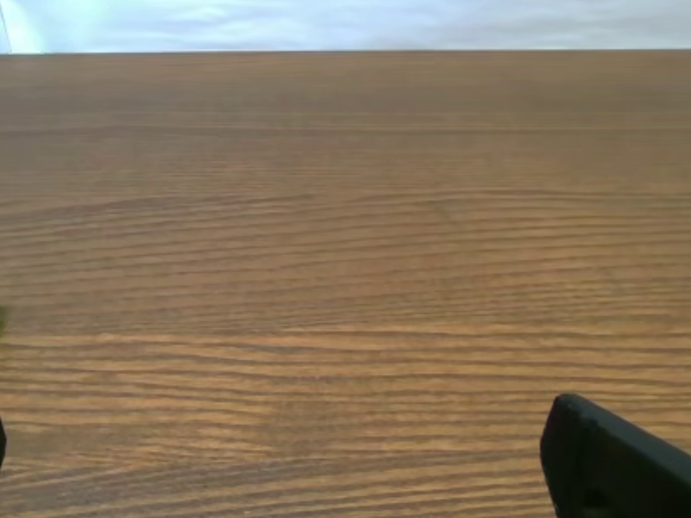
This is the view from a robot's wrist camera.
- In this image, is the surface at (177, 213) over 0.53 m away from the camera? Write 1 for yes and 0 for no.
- 0
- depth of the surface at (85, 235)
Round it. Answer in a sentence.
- Judging by eye, the surface at (85, 235) is 0.33 m from the camera.
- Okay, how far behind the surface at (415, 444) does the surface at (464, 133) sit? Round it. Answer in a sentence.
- The offset in depth of the surface at (464, 133) relative to the surface at (415, 444) is 0.22 m.
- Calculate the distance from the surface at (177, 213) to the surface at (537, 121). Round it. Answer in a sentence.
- The straight-line distance between the surface at (177, 213) and the surface at (537, 121) is 0.32 m.
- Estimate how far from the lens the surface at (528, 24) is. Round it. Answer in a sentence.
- Looking through the camera, the surface at (528, 24) is about 0.61 m away.
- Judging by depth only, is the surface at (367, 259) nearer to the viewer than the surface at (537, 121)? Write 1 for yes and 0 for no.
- 1
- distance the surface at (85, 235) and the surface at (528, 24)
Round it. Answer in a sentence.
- In the real scene, the surface at (85, 235) and the surface at (528, 24) are separated by 0.51 m, point to point.
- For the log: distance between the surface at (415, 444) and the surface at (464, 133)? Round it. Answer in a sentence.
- The estimated distance from the surface at (464, 133) to the surface at (415, 444) is 0.29 m.
